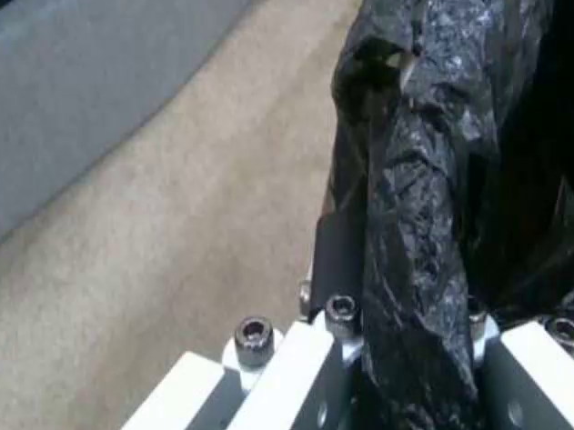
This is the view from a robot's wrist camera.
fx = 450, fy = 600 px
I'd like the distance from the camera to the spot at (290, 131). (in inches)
25.4
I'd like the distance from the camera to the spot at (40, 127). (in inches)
20.1
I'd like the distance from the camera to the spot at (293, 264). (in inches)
21.3
